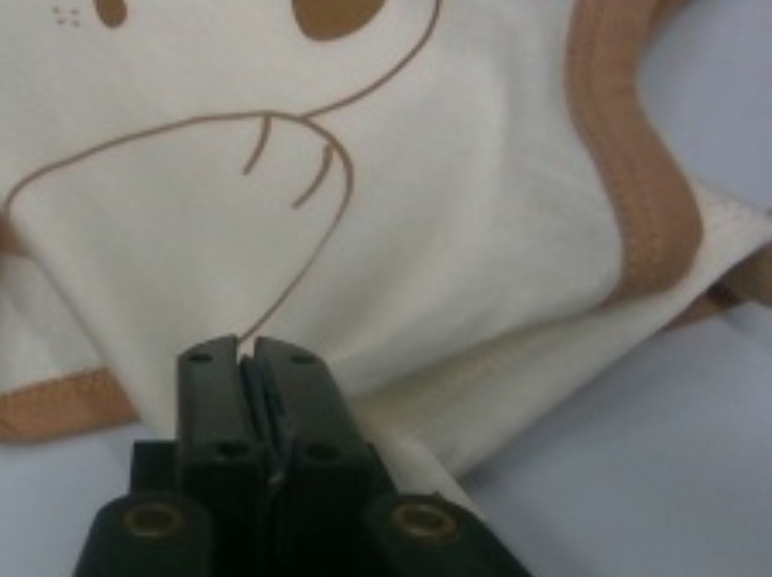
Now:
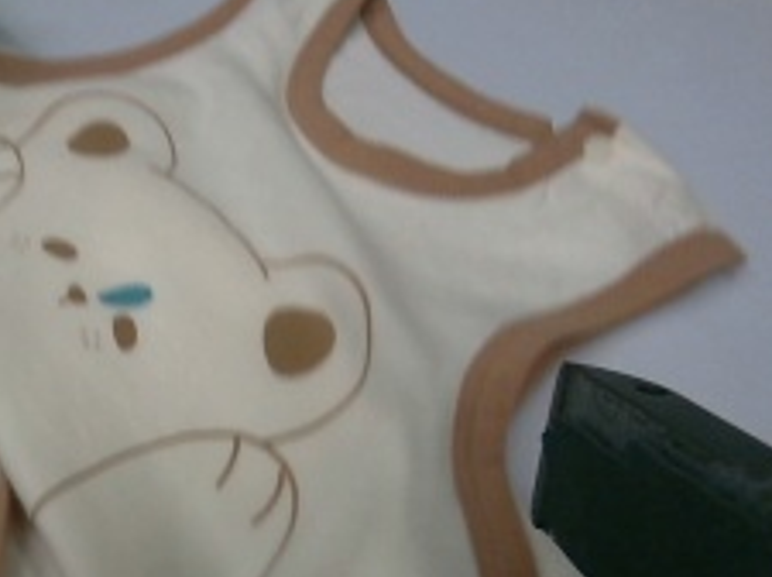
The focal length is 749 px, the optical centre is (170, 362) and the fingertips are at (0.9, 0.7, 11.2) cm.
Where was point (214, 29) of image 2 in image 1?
out of view
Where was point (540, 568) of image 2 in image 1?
[701, 209]
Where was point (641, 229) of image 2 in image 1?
out of view
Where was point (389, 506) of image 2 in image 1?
[479, 162]
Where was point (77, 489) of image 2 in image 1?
[61, 171]
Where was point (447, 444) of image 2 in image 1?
[560, 74]
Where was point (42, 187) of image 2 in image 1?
out of view
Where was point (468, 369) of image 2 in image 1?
out of view
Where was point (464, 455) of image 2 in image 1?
[584, 85]
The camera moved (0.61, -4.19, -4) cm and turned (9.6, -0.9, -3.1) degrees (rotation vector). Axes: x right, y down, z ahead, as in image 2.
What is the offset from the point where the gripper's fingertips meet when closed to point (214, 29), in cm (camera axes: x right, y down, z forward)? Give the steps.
Match in image 1: out of view, so can't triangulate
Depth by eye ≈ 30.9 cm
Right of the camera ≈ 1.8 cm
Down from the camera ≈ -13.9 cm
From the fingertips = (right, down, depth) - fingertips = (1.8, -13.9, 30.9) - (0.9, 0.7, 11.2) = (0.9, -14.6, 19.7) cm
Would closing now pinch that exact spot? no
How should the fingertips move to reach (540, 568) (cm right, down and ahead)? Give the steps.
Match in image 1: (701, 209)
Lens distortion: small
With the camera's turn undone = (701, 209) rotated by (-9.6, 0.9, 3.1) degrees = (714, 364)
Shift in y = 364 - 568 = -204 px
Pixels from centre = 364 - 362 = 2 px
Depth = (focal length × move down - pixels from centre × move ahead) / shift = (749 × (-4.19) - 2 × (-4)) / (-204) = (-3138.31 - (-8)) / (-204) = -3130.31 / (-204) = 15.3 cm
Right of the camera = (x - centre x) × depth / focal length = (540 - 170) × 15.3 / 749 = 7.6 cm
Down from the camera = (y - centre y) × depth / focal length = (568 - 362) × 15.3 / 749 = 4.2 cm
From the fingertips = (right, down, depth) - fingertips = (7.6, 4.2, 15.3) - (0.9, 0.7, 11.2) = (6.7, 3.5, 4.1) cm
Would closing now pinch that exact spot? no
